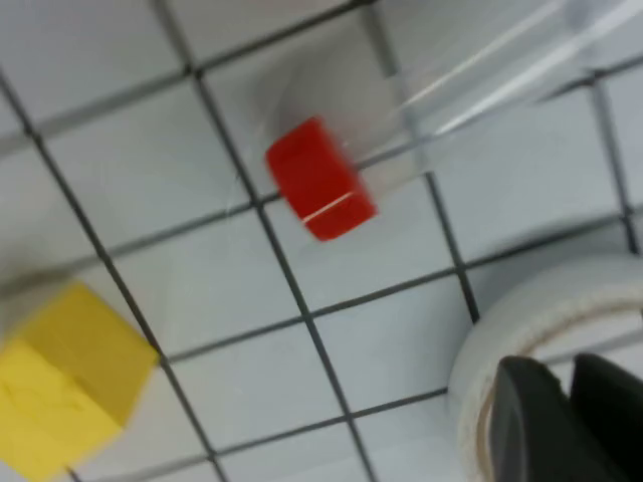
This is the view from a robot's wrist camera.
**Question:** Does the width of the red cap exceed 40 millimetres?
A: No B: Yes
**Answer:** A

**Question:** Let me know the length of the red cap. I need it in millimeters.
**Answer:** 30 millimetres.

